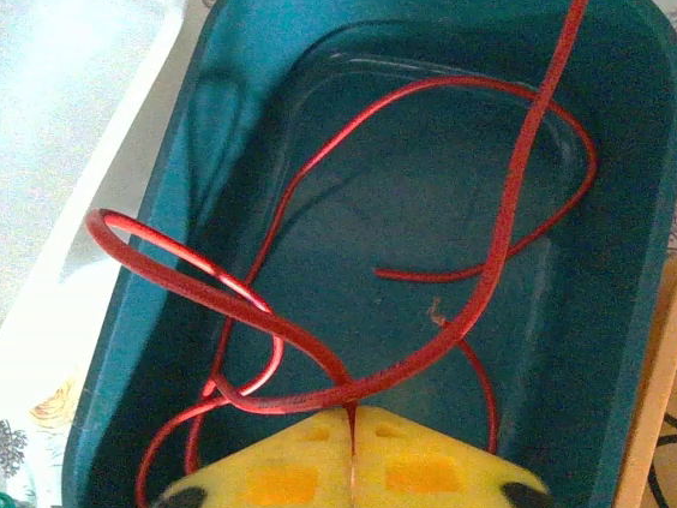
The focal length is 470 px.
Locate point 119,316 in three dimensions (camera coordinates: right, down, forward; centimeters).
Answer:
(-7.4, 2.1, 15.8)

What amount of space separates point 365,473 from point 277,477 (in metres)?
0.014

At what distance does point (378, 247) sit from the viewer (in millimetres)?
210

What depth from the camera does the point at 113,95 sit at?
0.796 ft

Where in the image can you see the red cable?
(546, 109)

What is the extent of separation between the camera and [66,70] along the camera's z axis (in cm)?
25.0

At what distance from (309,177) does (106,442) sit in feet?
0.440

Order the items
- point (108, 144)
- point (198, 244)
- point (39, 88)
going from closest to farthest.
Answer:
point (108, 144)
point (198, 244)
point (39, 88)

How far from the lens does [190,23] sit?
178mm

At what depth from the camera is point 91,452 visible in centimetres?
15.8

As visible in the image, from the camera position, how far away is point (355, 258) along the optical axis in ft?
0.692

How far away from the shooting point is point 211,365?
212 millimetres

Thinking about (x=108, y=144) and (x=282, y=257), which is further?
(x=282, y=257)

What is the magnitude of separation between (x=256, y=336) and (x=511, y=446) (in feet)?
0.384

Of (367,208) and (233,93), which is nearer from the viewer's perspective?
(233,93)

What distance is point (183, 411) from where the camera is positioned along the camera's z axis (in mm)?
203

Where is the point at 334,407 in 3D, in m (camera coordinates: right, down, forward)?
(-0.001, 0.029, 0.089)
